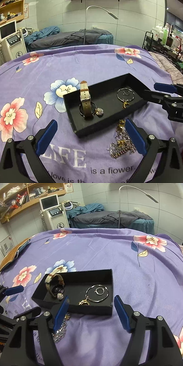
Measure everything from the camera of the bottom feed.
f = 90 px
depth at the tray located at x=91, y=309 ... 5.8 inches
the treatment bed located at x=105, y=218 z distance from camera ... 31.6 inches
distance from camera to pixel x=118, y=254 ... 11.8 inches
